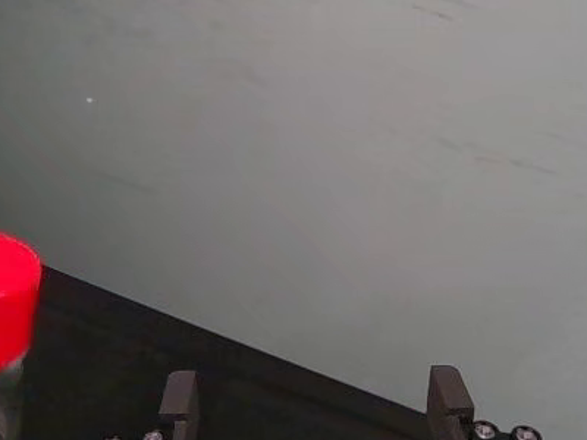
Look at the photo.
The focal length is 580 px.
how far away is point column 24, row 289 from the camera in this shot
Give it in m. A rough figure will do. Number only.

0.13

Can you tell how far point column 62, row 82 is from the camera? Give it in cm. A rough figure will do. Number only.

68

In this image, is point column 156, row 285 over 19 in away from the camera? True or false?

True

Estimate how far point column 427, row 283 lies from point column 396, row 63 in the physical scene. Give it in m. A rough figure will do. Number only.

0.26

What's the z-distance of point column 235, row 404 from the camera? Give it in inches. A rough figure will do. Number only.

15

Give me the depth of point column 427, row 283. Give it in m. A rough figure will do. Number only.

0.71

